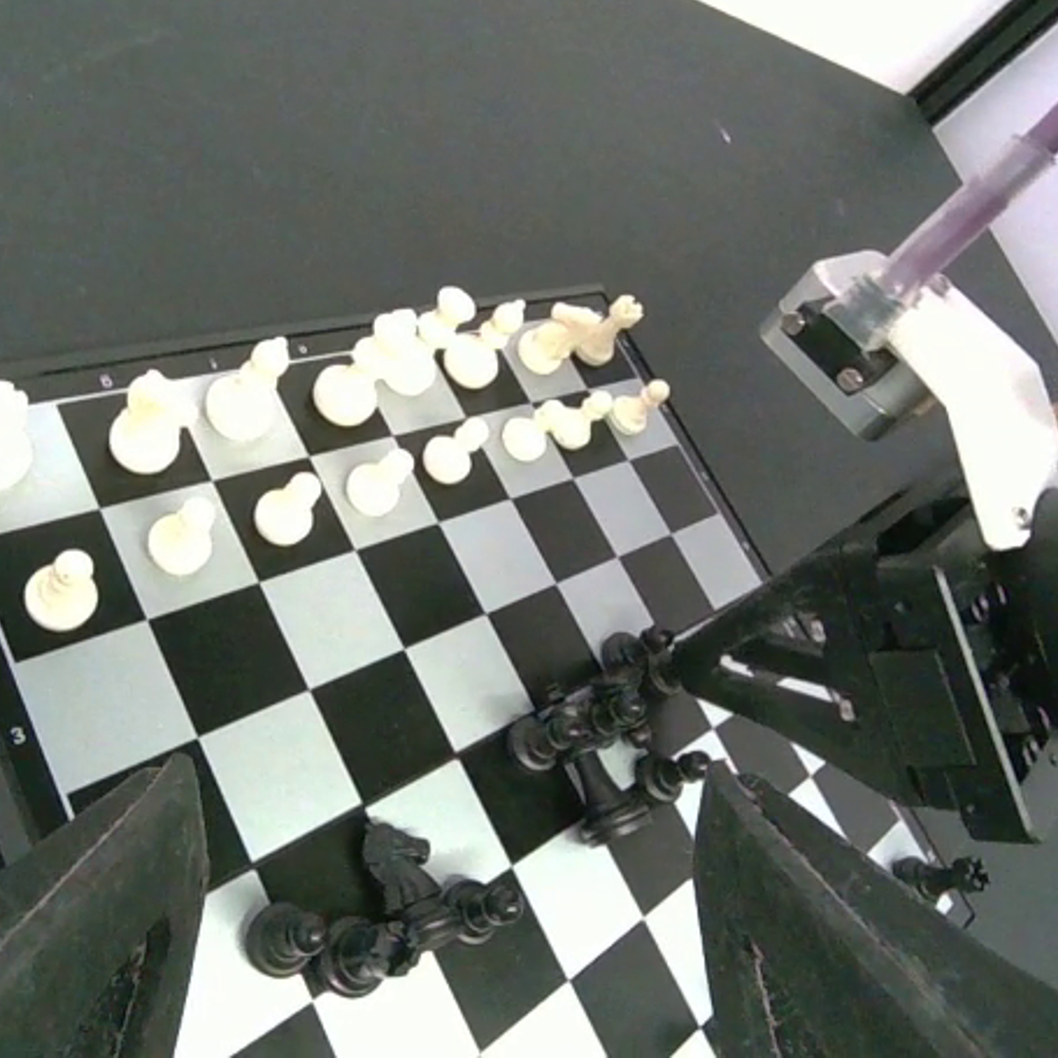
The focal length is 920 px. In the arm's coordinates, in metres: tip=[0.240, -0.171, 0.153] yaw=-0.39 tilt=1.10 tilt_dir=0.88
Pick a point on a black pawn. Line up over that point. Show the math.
Black pawn: at (287, 935)
Spot straight below the gripper: (123, 956)
Offset right in the picture ≈ 0.026 m
Offset up in the picture ≈ 0.003 m
Picture right, in the arm's axes = (cos(yaw), sin(yaw)) = (cos(-0.39), sin(-0.39)) = (0.925, -0.380)
Picture up, in the arm's axes = (-sin(yaw), cos(yaw)) = (0.380, 0.925)
Move = offset right * picture right + offset up * picture up = 0.026 * (0.925, -0.380) + 0.003 * (0.380, 0.925) = (0.025, -0.007) m
New position = tip + move = (0.240, -0.171) + (0.025, -0.007) = (0.265, -0.178) m
Distance to move = sqrt(0.025^2 + (-0.007)^2) = 0.026 m
Lined up to begin with (within 0.02 m)? 0.026 >= 0.02, so no
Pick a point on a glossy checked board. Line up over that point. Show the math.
Glossy checked board: at (342, 675)
Spot straight below the gripper: (123, 956)
Offset right in the picture ≈ 0.039 m
Offset up in the picture ≈ 0.069 m
Picture right, in the arm's axes = (cos(yaw), sin(yaw)) = (cos(-0.39), sin(-0.39)) = (0.925, -0.380)
Picture up, in the arm's axes = (-sin(yaw), cos(yaw)) = (0.380, 0.925)
Move = offset right * picture right + offset up * picture up = 0.039 * (0.925, -0.380) + 0.069 * (0.380, 0.925) = (0.062, 0.049) m
New position = tip + move = (0.240, -0.171) + (0.062, 0.049) = (0.302, -0.122) m
Distance to move = sqrt(0.062^2 + 0.049^2) = 0.079 m
Lined up to begin with (within 0.02 m)? 0.079 >= 0.02, so no
